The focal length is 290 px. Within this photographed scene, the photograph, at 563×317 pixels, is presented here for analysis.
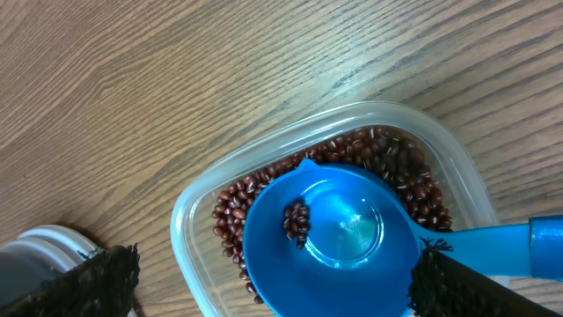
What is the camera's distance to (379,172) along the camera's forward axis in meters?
0.155

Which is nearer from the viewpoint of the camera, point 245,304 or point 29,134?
point 245,304

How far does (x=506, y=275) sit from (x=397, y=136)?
0.074 metres

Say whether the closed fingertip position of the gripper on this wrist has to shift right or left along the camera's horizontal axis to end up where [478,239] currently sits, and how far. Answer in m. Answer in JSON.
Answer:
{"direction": "right", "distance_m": 0.080}

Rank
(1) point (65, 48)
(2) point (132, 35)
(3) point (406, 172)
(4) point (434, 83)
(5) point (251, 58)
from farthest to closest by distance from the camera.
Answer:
(1) point (65, 48) > (2) point (132, 35) > (5) point (251, 58) > (4) point (434, 83) > (3) point (406, 172)

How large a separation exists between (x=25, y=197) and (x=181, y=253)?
270 mm

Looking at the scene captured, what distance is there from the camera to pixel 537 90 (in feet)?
0.527

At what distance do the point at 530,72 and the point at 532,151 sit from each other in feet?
0.148

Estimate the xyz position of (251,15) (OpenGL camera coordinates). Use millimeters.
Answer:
(-20, 101, -202)

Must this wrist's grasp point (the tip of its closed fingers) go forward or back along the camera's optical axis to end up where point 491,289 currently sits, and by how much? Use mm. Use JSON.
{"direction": "back", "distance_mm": 29}

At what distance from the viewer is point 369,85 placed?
0.186 metres

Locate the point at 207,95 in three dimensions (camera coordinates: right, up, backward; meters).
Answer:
(-0.056, 0.048, -0.223)

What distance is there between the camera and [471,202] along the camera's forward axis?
11.7cm

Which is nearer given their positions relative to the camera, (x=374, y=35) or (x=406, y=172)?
(x=406, y=172)

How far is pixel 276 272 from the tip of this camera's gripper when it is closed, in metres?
0.076

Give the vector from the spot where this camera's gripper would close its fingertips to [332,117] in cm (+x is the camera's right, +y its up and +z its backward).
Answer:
(2.5, 5.3, -3.4)

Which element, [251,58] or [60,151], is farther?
[60,151]

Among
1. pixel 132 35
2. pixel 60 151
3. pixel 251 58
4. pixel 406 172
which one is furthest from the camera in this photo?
pixel 60 151

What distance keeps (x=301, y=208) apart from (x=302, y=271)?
3.9 centimetres

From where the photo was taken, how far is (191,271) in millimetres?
165

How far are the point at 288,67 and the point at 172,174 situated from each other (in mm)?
134

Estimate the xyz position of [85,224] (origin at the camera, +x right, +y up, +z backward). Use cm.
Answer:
(-19.9, -6.9, -29.1)

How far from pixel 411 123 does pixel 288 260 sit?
10.8cm

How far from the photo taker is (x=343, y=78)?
0.626 ft

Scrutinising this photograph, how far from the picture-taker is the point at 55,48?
10.32 inches

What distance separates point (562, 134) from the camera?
161 mm

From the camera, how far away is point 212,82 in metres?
0.220
